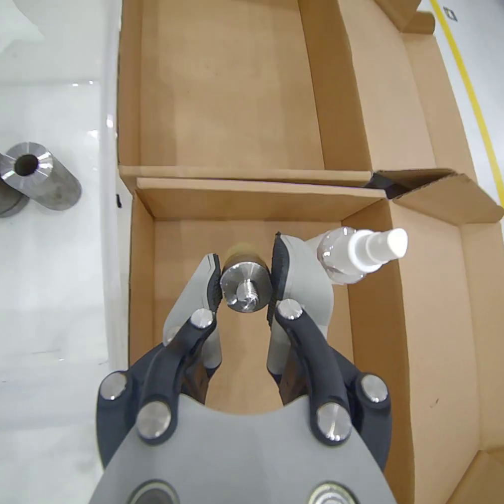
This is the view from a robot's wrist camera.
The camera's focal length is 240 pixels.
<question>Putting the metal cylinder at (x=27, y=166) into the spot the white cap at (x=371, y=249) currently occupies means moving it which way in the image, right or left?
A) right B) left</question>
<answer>A) right</answer>
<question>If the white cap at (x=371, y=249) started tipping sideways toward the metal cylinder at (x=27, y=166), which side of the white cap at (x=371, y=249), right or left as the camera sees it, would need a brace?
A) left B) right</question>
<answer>A) left</answer>
